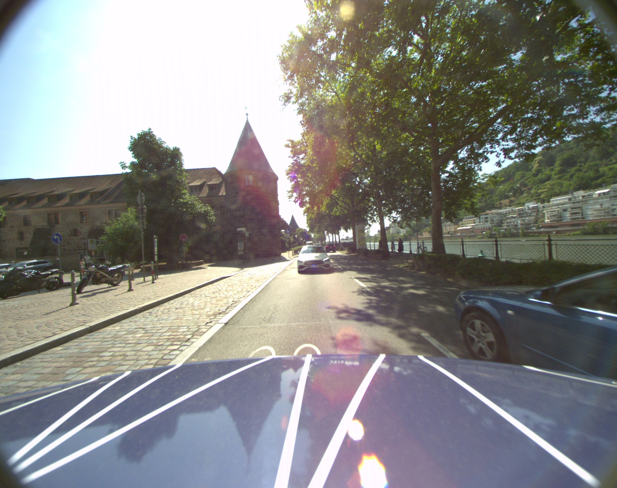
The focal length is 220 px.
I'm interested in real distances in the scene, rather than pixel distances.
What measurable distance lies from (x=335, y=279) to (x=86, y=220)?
42.0 meters

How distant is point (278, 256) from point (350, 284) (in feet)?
76.4

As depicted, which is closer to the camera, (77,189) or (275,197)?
(275,197)

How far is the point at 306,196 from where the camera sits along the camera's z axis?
29.6 m

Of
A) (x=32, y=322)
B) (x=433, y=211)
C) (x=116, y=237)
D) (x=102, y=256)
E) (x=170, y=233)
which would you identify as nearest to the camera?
(x=32, y=322)

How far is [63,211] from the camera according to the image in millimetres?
32489

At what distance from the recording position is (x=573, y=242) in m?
7.96

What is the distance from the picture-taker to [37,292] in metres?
9.02

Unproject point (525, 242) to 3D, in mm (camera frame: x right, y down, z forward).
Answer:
(9688, -190, 9713)

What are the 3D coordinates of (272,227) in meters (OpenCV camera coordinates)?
(-5.13, -2.57, 30.13)

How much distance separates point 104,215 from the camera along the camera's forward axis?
32370 millimetres

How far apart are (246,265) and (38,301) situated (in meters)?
11.9

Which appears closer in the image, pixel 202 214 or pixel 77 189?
pixel 202 214

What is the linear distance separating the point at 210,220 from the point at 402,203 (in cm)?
2245

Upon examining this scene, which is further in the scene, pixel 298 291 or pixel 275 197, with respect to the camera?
pixel 275 197

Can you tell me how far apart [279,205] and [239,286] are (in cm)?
2475

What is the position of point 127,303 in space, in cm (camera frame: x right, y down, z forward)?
(-522, 164, 623)

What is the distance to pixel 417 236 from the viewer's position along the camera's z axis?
18677 millimetres

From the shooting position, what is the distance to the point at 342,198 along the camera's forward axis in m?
35.0

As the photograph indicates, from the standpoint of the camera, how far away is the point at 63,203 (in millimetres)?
33204

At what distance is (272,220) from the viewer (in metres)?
30.2

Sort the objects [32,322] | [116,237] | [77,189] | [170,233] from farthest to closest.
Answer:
[77,189], [116,237], [170,233], [32,322]

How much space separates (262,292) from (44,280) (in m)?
9.70
